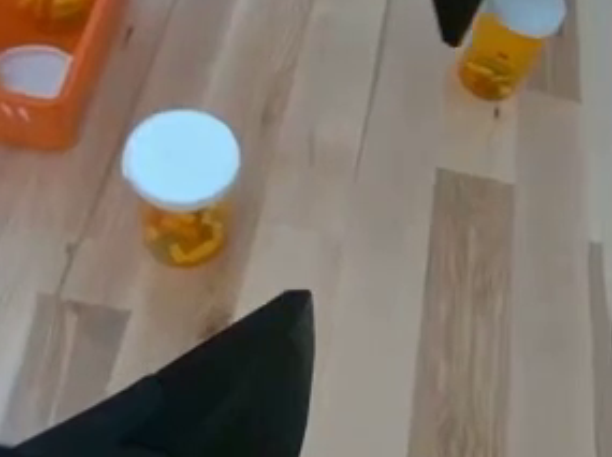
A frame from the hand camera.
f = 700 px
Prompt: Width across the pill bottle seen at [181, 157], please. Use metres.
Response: 0.036

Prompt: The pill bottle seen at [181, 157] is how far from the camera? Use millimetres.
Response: 277

